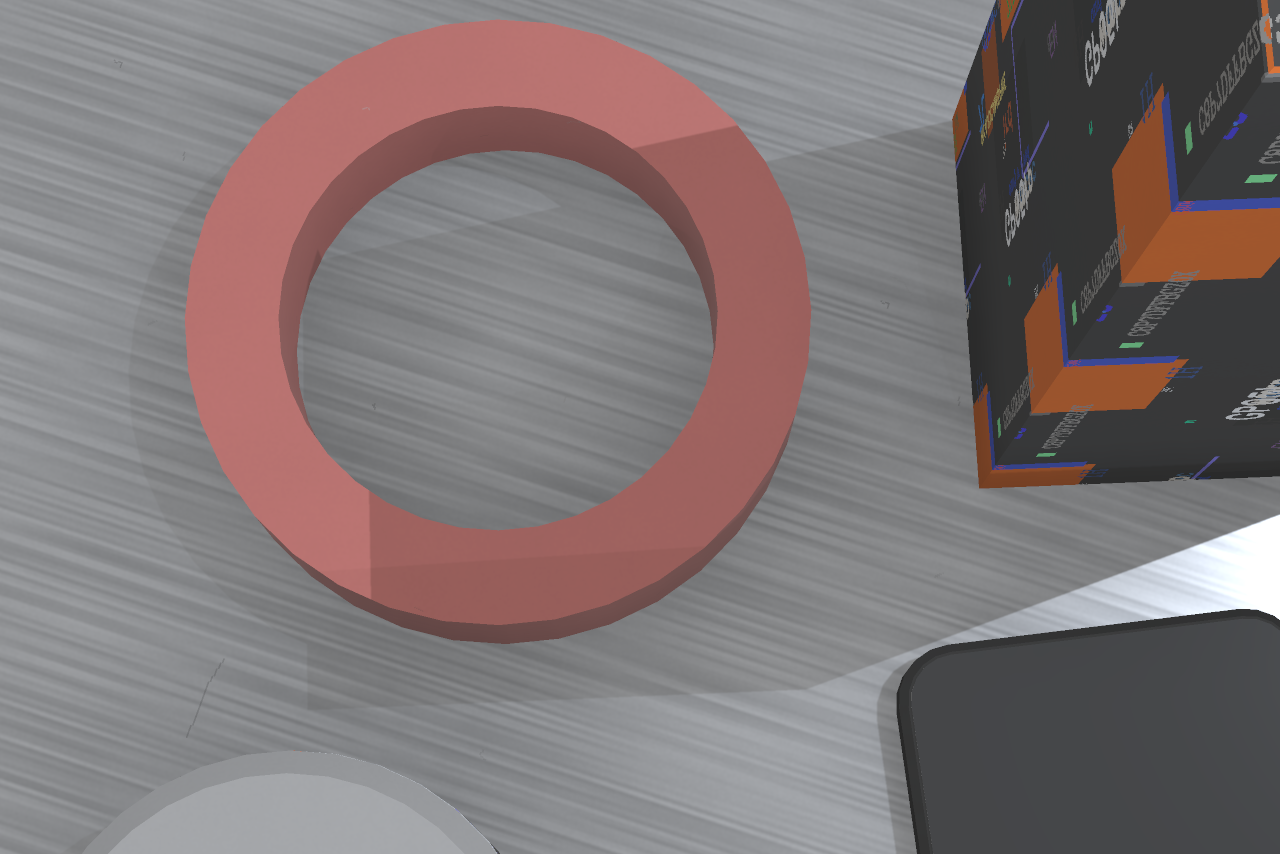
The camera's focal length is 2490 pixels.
Q1. Looking at this photo, is the surface at (187, 106) or the surface at (1170, 411) farther from where the picture was taken?
A1. The surface at (187, 106)

Q2. What's the camera depth reading for the surface at (1219, 623) (cm)?
A2. ~43.5 cm

Q3. What's the camera depth reading for the surface at (1022, 441) (cm)?
A3. ~40.9 cm

Q4. In this picture, how far from the camera is the surface at (763, 765) (cm)?
A4. ~43.8 cm

Q5. What's the distance from my viewpoint to the surface at (1235, 691) (cm)?
A5. ~43.3 cm

